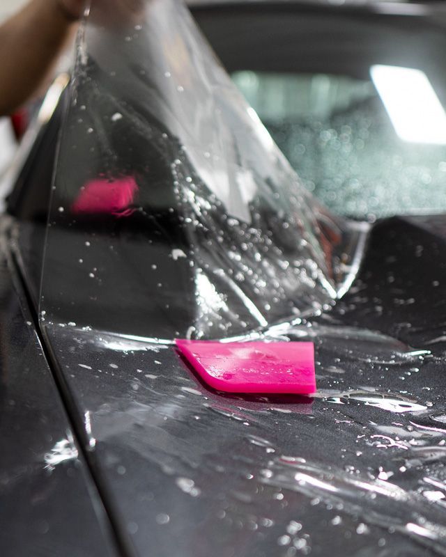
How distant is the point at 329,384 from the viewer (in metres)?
0.65

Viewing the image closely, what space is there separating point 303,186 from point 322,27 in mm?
788

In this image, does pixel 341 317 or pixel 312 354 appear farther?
pixel 341 317

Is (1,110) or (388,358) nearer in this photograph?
(388,358)

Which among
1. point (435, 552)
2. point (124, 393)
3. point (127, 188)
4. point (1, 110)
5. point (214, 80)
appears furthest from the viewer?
point (1, 110)

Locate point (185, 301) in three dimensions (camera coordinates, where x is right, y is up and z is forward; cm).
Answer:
(-5, -3, 77)

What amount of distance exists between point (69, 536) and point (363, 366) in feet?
1.32

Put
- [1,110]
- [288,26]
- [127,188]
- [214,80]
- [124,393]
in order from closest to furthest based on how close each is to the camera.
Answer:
[124,393] → [127,188] → [214,80] → [1,110] → [288,26]

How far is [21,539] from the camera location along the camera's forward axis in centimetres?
38

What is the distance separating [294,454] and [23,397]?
22cm

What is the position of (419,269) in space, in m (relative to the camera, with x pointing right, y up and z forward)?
(0.29, 0.01, 0.95)

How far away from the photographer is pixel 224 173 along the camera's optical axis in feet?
2.95

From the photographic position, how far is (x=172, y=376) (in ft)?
2.03

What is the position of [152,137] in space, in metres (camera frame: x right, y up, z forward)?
(-0.09, 0.19, 0.85)

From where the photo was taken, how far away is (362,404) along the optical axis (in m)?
0.61

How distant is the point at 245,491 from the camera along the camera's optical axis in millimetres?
440

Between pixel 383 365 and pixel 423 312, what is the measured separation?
0.16 m

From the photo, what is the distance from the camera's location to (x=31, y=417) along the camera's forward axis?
496mm

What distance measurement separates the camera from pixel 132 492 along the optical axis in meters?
0.42

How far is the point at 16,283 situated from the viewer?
83cm

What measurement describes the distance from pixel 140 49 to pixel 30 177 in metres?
0.40

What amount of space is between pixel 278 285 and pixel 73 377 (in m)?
0.39

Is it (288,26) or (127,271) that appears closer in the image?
(127,271)
